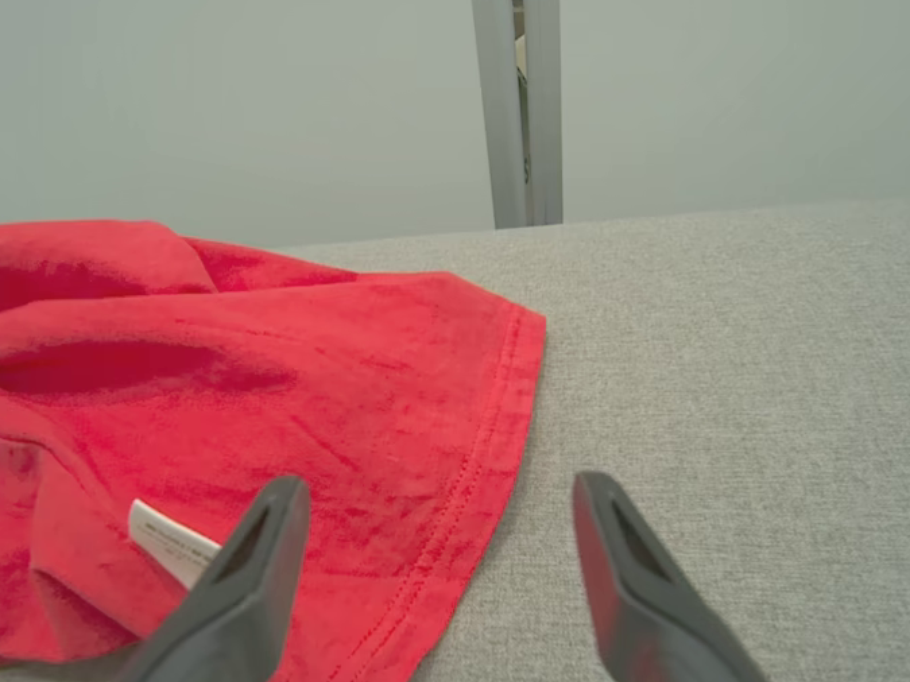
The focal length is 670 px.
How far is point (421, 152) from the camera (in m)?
0.688
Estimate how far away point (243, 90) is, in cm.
67.5
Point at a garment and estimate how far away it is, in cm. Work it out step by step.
Position in the image: (155, 367)
Endpoints: (4, 661), (77, 222)
Span in the image = √((77 − 4)² + (661 − 222)²) = 445 px
Real span ≈ 14.7 cm
Distance = focal length × real span / span in the image = 670 × 14.7 / 445 = 22.1 cm
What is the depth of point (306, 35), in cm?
63.6
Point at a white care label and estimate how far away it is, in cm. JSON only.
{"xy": [174, 542], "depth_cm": 17.7}
